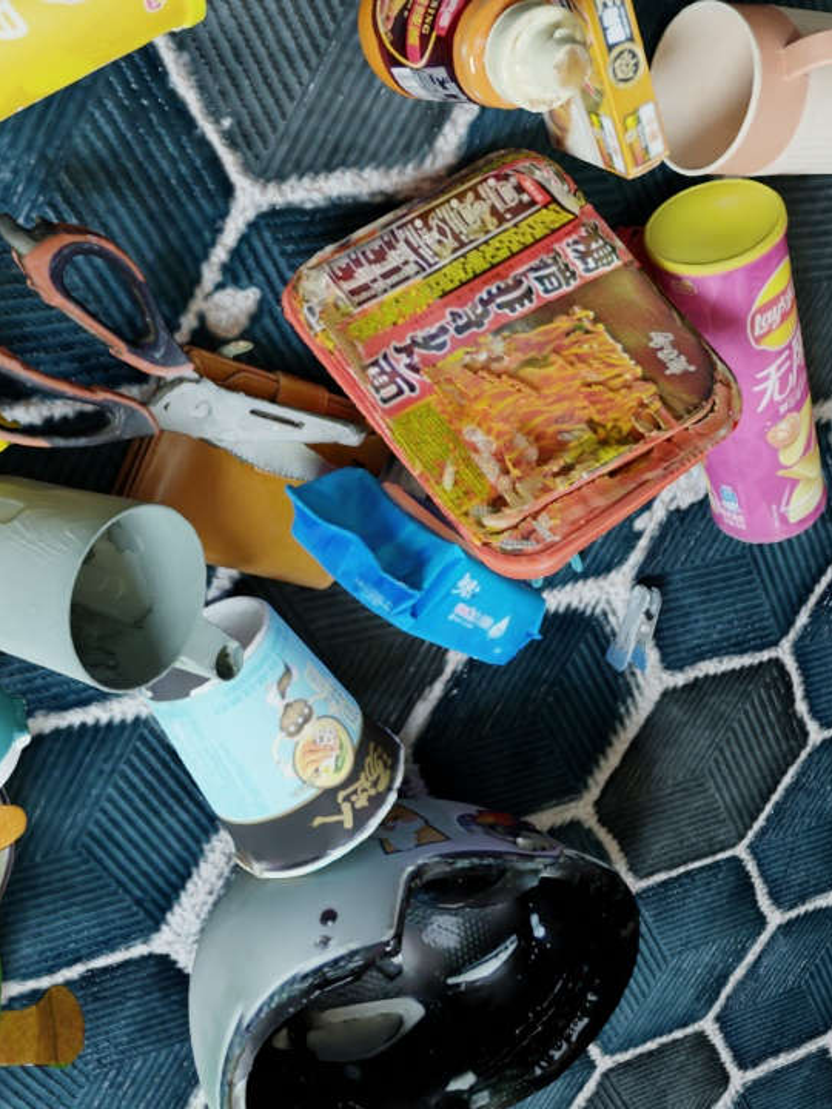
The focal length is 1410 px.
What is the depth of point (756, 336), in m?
0.747
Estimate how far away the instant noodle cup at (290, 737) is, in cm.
74.3
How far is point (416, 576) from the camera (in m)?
0.690
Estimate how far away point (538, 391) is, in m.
0.643
